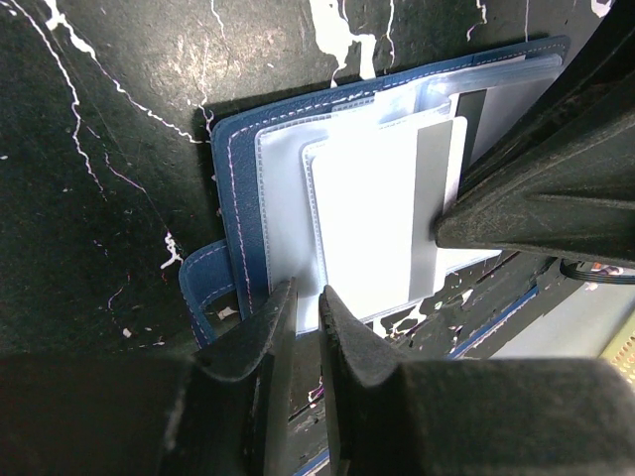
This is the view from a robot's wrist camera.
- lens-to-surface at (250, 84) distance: 10cm
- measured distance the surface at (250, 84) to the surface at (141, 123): 3cm
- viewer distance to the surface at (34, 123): 8cm
